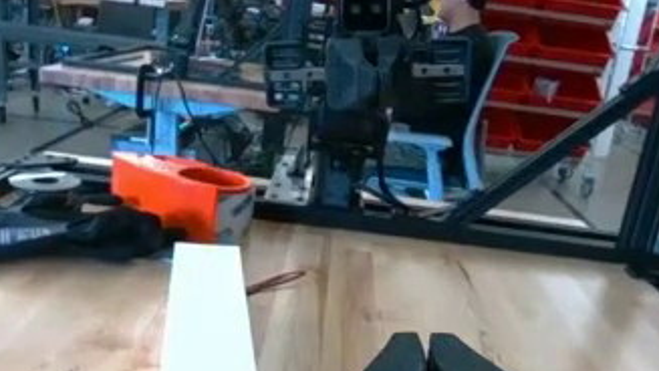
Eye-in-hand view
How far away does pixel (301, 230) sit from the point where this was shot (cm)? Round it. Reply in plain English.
The estimated depth of pixel (301, 230) from the camera is 75 centimetres.

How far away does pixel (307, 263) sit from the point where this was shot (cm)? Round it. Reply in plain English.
The estimated depth of pixel (307, 263) from the camera is 66 centimetres.

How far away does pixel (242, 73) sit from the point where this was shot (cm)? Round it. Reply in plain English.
The estimated depth of pixel (242, 73) from the camera is 231 centimetres.

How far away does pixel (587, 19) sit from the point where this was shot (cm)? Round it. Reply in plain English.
The estimated depth of pixel (587, 19) from the camera is 329 centimetres.

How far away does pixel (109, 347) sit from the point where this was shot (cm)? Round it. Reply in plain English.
The estimated depth of pixel (109, 347) from the camera is 46 centimetres.

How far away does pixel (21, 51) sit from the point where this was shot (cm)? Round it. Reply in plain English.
The estimated depth of pixel (21, 51) from the camera is 400 centimetres.

